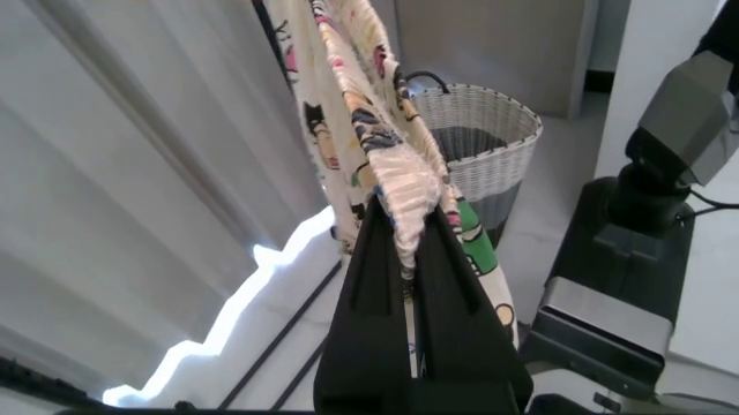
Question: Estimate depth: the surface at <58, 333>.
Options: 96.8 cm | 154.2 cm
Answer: 96.8 cm

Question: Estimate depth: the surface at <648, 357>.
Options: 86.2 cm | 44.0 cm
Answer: 44.0 cm

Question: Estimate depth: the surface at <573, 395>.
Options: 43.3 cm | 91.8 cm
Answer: 43.3 cm

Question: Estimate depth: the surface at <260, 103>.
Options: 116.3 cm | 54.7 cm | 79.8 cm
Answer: 116.3 cm

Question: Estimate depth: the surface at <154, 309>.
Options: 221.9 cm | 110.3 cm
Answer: 110.3 cm

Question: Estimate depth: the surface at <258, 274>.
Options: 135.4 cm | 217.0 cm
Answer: 135.4 cm

